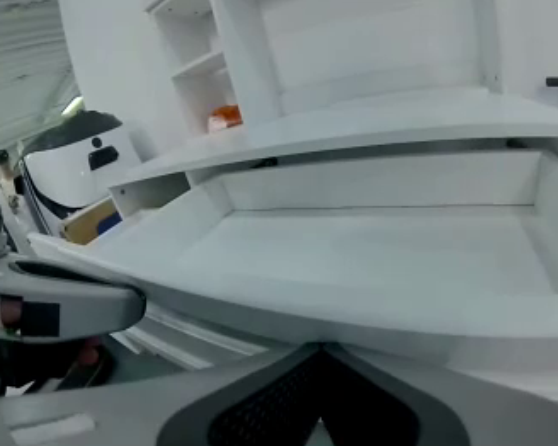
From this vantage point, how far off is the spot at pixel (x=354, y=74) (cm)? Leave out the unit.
73.1
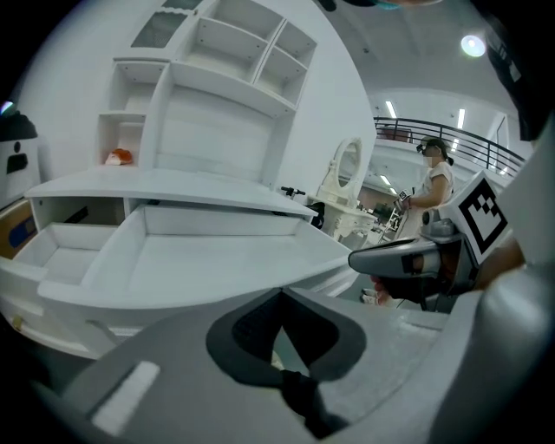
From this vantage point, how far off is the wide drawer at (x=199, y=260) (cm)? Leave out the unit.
26.1
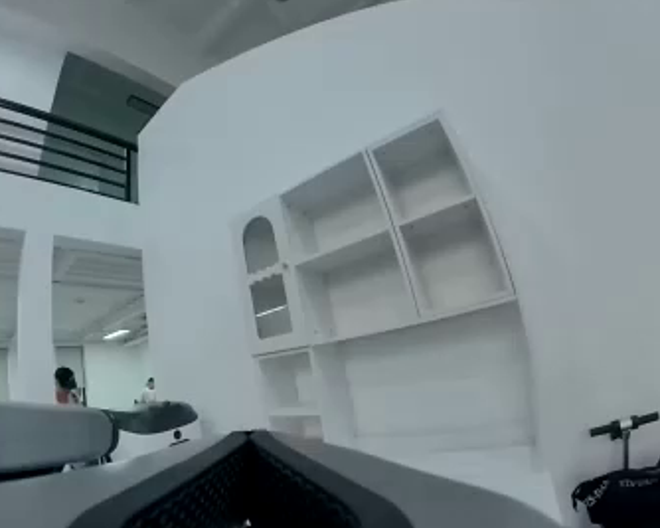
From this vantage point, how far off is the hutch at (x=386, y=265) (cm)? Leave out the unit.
122.9
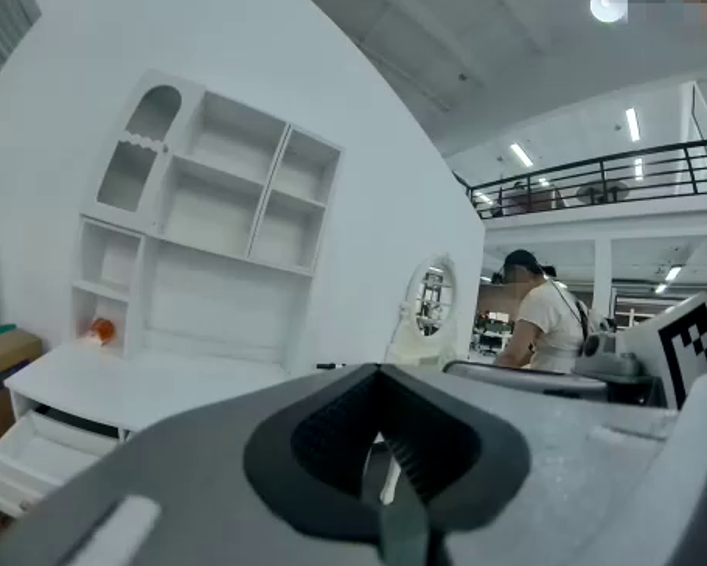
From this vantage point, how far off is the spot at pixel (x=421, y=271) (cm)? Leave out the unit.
160.8
